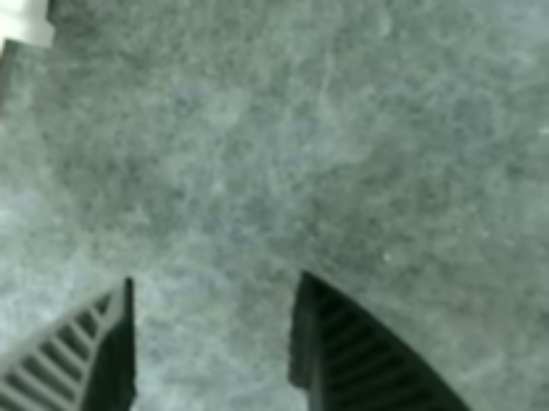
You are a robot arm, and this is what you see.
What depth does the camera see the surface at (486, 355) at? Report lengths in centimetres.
14 centimeters
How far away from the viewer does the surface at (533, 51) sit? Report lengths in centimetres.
13 centimeters
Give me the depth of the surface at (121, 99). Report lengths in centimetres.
13 centimeters
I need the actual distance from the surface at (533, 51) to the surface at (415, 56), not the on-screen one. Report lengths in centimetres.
2 centimeters
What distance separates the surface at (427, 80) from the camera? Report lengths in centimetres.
13 centimeters
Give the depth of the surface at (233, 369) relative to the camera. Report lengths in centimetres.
14 centimeters
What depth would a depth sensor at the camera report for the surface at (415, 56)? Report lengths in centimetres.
13 centimeters
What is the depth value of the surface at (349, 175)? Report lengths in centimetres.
13 centimeters
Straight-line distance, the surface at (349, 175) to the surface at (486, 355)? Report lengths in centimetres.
4 centimeters
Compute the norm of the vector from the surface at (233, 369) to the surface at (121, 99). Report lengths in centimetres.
5 centimeters
